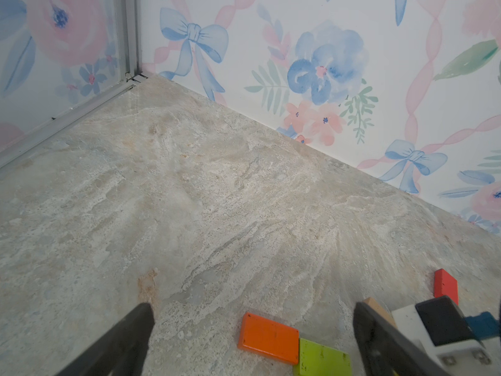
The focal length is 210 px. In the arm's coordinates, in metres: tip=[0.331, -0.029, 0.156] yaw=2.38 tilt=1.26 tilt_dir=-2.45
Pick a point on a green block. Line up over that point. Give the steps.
Green block: at (323, 359)
Spot straight below the gripper: (200, 360)
Offset right in the image ≈ 0.123 m
Offset up in the image ≈ 0.004 m
Image right, in the arm's axes = (cos(yaw), sin(yaw)) = (cos(2.38), sin(2.38)) = (-0.724, 0.690)
Image up, in the arm's axes = (-sin(yaw), cos(yaw)) = (-0.690, -0.724)
Move = offset right × image right + offset up × image up = 0.123 × (-0.724, 0.690) + 0.004 × (-0.690, -0.724) = (-0.092, 0.082) m
Target = tip + move = (0.331, -0.029) + (-0.092, 0.082) = (0.239, 0.053) m
Length of the move = √((-0.092)² + 0.082²) = 0.123 m
Lined up before the move (within 0.02 m)? 0.123 ≥ 0.02, so no
